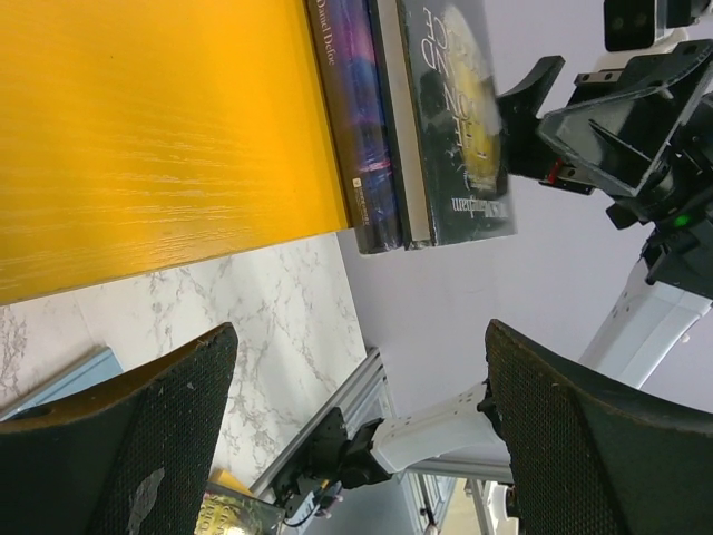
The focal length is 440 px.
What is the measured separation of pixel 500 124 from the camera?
0.32 metres

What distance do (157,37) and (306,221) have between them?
0.260 ft

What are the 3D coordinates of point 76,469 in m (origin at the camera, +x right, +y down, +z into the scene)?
(-0.044, 0.031, 0.066)

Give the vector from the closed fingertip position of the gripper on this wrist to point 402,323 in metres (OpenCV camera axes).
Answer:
(0.086, 0.097, 0.782)

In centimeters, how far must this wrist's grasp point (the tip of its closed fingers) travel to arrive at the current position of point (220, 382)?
4.8

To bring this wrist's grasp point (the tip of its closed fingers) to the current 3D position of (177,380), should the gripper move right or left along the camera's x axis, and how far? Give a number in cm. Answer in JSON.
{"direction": "left", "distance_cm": 4.2}

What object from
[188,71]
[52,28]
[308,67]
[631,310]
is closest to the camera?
[52,28]

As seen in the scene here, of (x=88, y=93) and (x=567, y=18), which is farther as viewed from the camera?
(x=567, y=18)

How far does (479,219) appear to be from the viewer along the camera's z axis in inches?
9.91

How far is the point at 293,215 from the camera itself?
0.17 meters

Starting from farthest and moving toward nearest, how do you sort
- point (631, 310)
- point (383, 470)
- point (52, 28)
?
point (383, 470) → point (631, 310) → point (52, 28)

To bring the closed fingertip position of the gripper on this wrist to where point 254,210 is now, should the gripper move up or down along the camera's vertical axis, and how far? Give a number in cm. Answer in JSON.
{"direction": "up", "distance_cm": 3.8}

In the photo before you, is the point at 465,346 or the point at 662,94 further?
the point at 465,346

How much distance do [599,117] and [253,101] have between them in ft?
0.67

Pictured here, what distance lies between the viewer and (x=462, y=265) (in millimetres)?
834

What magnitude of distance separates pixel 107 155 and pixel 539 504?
0.13 meters

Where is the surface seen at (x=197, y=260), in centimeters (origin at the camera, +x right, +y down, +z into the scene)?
(-4.8, -0.3, 12.6)

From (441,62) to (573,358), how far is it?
72.5cm

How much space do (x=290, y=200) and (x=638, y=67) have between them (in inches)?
10.79

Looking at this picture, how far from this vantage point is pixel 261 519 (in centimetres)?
55.7

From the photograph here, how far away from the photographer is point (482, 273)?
0.82m

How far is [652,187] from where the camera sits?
33.4 centimetres

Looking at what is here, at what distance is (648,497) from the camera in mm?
63

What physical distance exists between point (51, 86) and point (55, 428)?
2.84 inches

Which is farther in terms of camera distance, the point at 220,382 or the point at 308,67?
the point at 308,67

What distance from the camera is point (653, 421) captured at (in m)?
0.06

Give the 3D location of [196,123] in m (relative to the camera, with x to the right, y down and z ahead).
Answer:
(-0.049, -0.043, 0.127)
